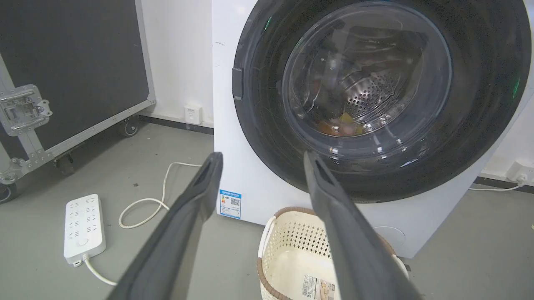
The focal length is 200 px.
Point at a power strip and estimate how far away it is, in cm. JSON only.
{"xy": [84, 223], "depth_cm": 59.9}
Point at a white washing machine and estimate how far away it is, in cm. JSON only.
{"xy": [384, 83], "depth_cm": 40.9}
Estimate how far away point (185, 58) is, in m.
1.018
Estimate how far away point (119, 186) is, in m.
0.782
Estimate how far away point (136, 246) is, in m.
0.579
